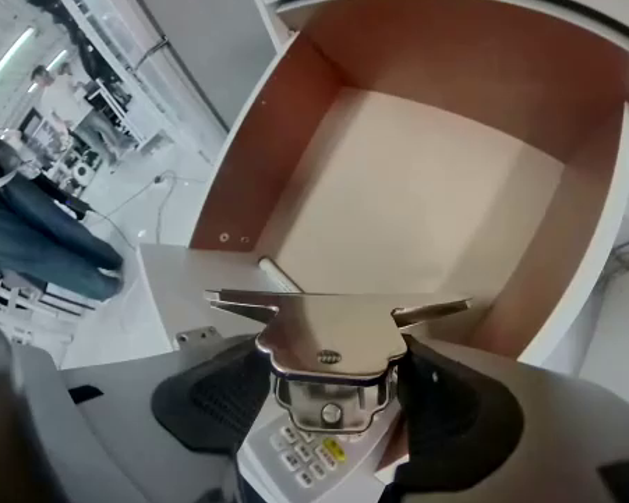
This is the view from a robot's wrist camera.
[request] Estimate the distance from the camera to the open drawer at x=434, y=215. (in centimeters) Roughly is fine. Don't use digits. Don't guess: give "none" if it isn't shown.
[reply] Seventeen centimetres.
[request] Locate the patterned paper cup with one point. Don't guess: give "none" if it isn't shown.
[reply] none
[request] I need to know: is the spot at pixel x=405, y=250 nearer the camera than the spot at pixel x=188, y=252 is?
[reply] Yes.
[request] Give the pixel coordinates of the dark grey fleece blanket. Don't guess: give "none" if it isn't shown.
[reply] none
